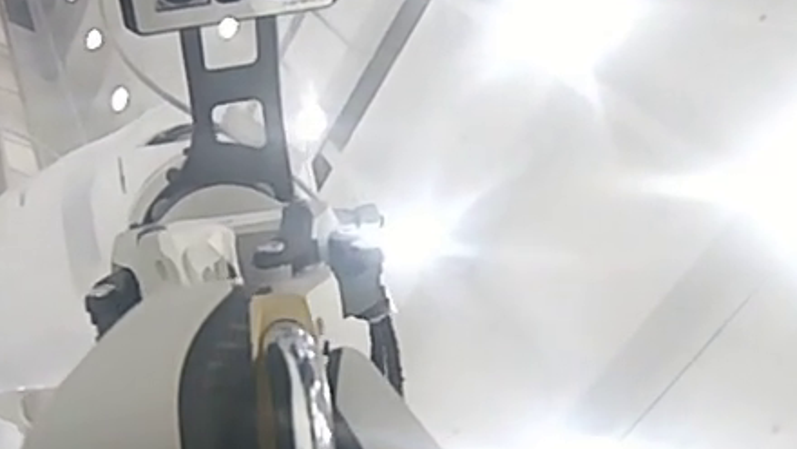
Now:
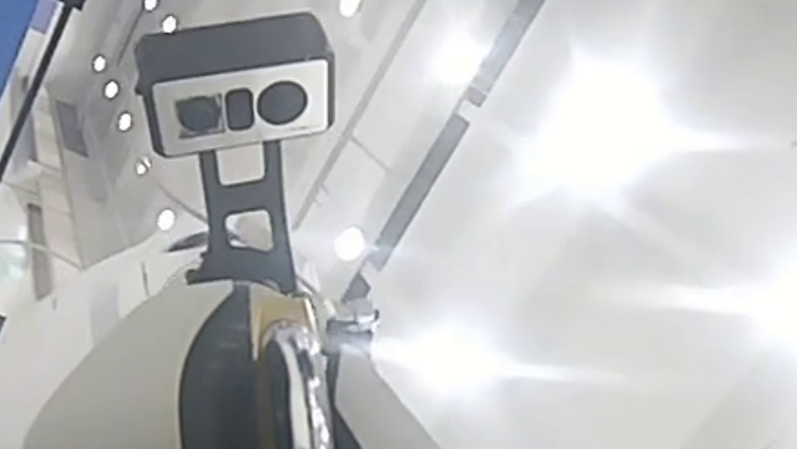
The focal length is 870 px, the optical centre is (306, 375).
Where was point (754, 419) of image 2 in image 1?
[711, 298]
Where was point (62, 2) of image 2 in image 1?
out of view
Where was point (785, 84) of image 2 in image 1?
out of view
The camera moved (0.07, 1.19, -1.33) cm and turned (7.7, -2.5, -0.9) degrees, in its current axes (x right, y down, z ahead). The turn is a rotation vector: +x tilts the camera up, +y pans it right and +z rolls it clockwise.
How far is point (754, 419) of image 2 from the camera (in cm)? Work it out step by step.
In image 1: (711, 298)
Lens distortion: small
Corrected for the turn = (711, 298) rotated by (-7.7, 2.5, 0.9) degrees = (757, 422)
Shift in x = 757 − 754 = 3 px, too small to triangulate
Depth ≈ 449.5 cm
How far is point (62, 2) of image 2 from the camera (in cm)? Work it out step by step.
In image 1: out of view, so can't triangulate
Depth ≈ 286.0 cm
